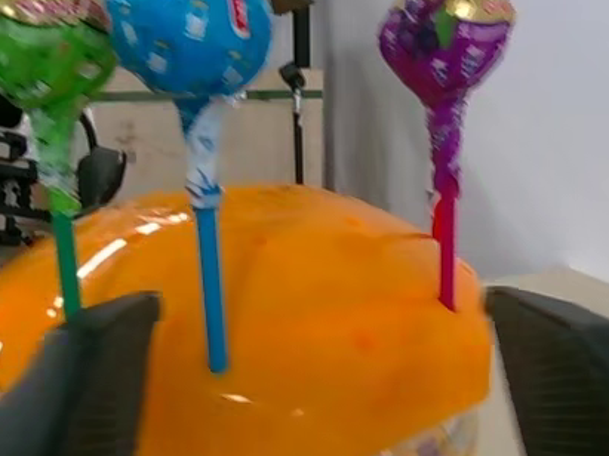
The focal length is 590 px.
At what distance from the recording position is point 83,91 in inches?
4.84

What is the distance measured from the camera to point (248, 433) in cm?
12.2

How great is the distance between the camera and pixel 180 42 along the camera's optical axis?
10.8 centimetres

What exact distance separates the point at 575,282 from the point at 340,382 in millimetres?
758

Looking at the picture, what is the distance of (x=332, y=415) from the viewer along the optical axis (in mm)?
122

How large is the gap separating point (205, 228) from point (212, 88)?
0.093 ft

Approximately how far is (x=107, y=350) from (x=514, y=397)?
0.203ft

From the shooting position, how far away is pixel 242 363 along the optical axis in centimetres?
12.6

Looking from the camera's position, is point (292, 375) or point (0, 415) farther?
point (292, 375)

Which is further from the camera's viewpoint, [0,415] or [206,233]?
[206,233]

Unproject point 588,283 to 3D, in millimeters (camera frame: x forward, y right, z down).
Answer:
(783, 382, 75)

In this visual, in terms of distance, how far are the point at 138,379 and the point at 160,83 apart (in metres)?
0.06

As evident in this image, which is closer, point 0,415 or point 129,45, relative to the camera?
point 0,415

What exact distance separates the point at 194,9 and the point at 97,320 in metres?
0.06

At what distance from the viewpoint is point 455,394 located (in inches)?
5.25

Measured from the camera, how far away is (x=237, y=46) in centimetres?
11.1

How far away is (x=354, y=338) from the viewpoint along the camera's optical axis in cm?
12.9

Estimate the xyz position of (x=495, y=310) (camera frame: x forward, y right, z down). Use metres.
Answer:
(0.101, 0.033, 0.014)

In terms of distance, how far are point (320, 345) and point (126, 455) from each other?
55 mm

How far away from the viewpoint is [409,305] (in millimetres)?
139

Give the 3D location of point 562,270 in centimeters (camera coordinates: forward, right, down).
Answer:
(83.6, 36.9, 6.1)
